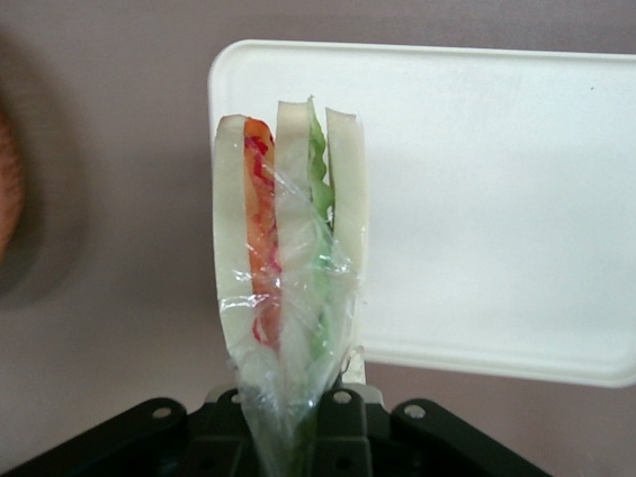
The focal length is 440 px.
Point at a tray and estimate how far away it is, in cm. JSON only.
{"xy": [513, 207], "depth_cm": 34.6}
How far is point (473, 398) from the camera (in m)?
0.404
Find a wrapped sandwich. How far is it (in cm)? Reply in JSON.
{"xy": [288, 275], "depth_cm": 12.8}
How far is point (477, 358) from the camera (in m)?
0.390
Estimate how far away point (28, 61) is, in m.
0.360
